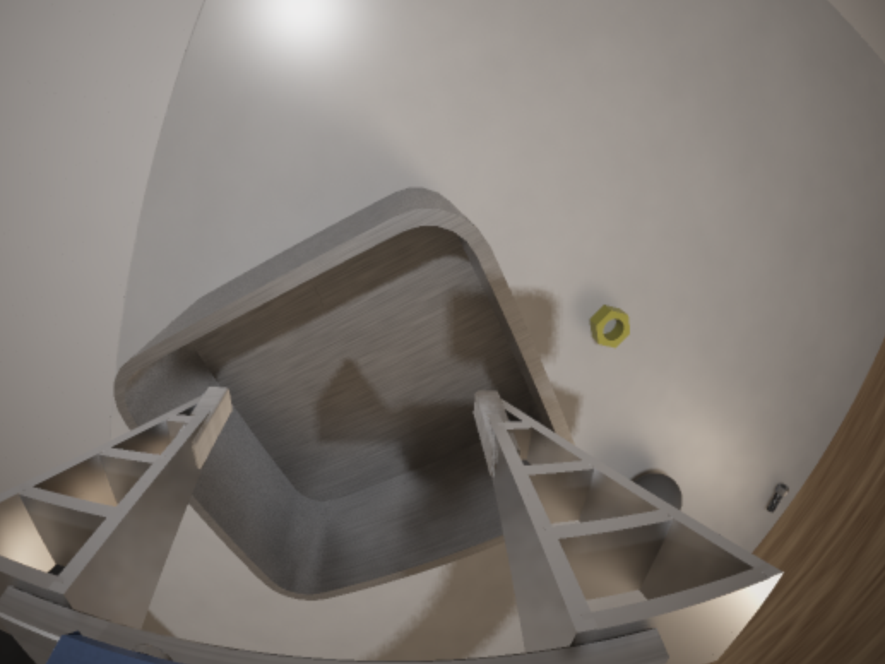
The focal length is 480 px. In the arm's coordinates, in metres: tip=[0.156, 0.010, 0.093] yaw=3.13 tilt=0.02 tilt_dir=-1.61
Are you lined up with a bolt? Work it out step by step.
Bolt: pixel (776, 497)
Spot straight below the gripper: (369, 277)
Gap right in the picture ≈ 0.330 m
Gap up in the picture ≈ -0.187 m
Picture right, in the arm's axes = (cos(yaw), sin(yaw)) = (cos(3.13), sin(3.13)) = (-1.000, 0.012)
Picture up, in the arm's axes = (-sin(yaw), cos(yaw)) = (-0.012, -1.000)
Move = gap right * picture right + gap up * picture up = 0.330 * (-1.000, 0.012) + (-0.187) * (-0.012, -1.000) = (-0.328, 0.191) m
New position = tip + move = (0.156, 0.010) + (-0.328, 0.191) = (-0.172, 0.201) m
Length of the move = sqrt((-0.328)^2 + 0.191^2) = 0.380 m
Lined up (within 0.02 m)? 0.380 >= 0.02, so no
